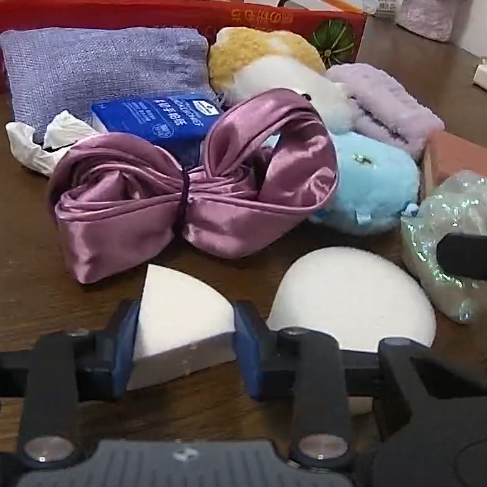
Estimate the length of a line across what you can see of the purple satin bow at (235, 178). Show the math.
Actual span ~ 11.6 cm
Endpoints: (58, 225), (335, 152)
Span in pixels = sqrt((335 - 58)**2 + (225 - 152)**2) = 286 px
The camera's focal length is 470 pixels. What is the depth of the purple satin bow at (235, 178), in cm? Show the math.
Depth = focal length * actual span / span in pixels = 470 * 11.6 / 286 = 19.1 cm
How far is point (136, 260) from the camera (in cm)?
19.0
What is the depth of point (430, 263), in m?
0.187
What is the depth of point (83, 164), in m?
0.185
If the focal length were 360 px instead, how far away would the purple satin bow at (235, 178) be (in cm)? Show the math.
Depth = focal length * actual span / span in pixels = 360 * 11.6 / 286 = 14.6 cm
